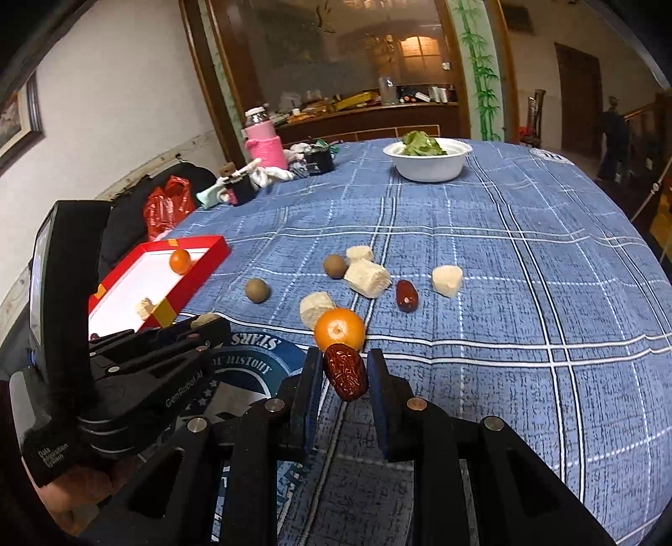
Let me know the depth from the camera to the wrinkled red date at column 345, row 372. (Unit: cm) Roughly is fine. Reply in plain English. Measured from the camera, the wrinkled red date at column 345, row 372 is 11cm away.
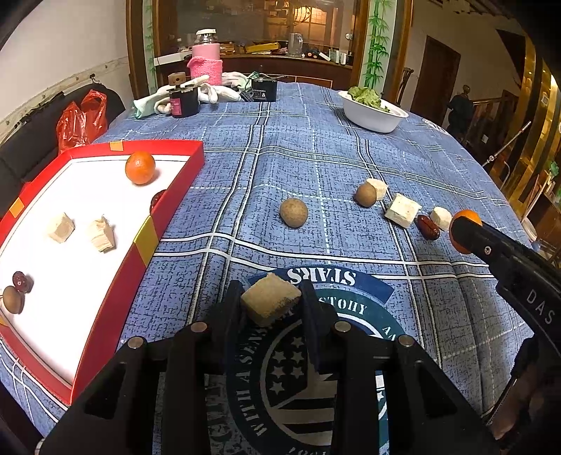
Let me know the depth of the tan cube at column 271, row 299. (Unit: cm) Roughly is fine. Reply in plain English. Measured from the camera, the tan cube at column 271, row 299 is 10cm away.
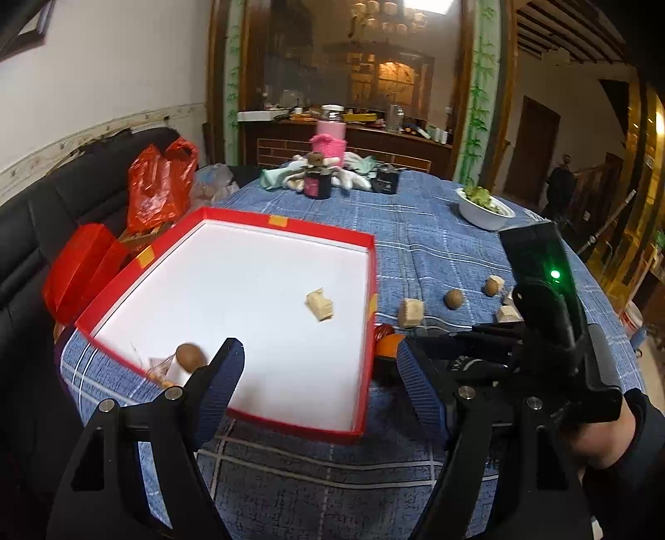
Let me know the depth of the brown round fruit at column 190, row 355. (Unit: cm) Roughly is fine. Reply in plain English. Measured from the camera, the brown round fruit at column 190, row 355 is 14cm away.
